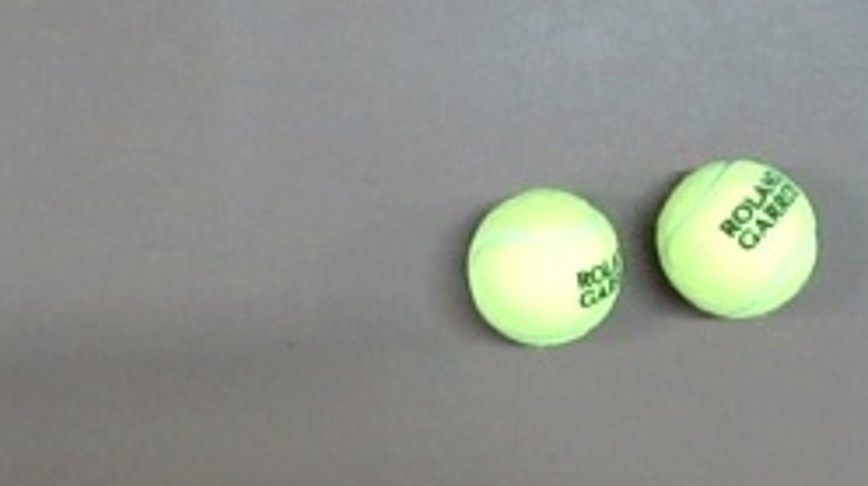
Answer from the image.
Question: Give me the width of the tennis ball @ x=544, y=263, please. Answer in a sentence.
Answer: A gripper closing on the tennis ball @ x=544, y=263 needs an opening of about 2.6 inches.

